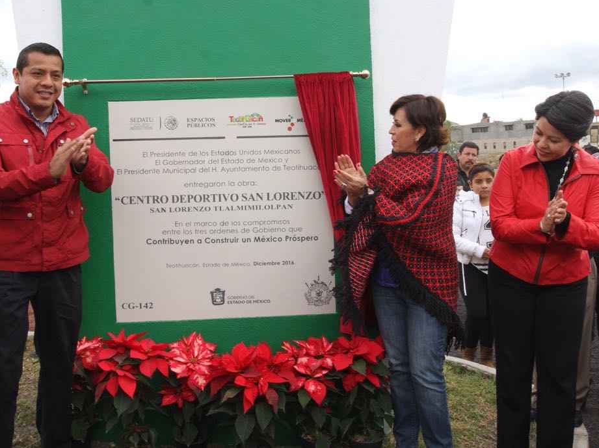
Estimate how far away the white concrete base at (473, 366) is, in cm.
445.7
